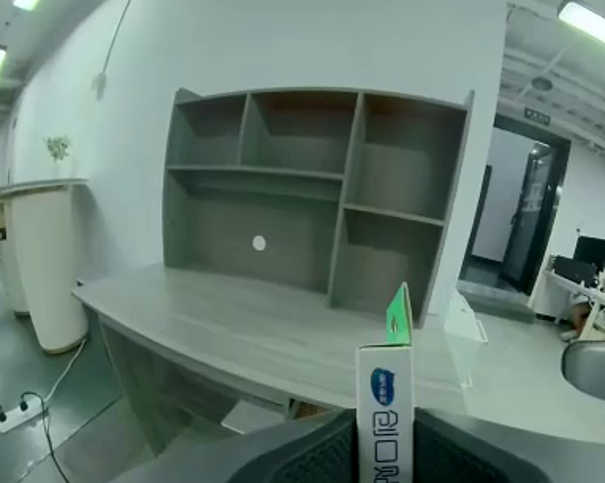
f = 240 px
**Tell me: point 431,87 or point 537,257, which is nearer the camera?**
Point 431,87.

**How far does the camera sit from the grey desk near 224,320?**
20.3 inches.

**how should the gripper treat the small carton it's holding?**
Grip lightly, don't crush the sides.

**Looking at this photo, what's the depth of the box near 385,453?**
2.6 inches.

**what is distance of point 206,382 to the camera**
33.7 inches.

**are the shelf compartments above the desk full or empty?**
Empty

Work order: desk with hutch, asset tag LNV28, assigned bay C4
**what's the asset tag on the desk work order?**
The asset tag is LNV28.

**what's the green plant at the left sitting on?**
It's on top of the tall pale counter with rounded sides.

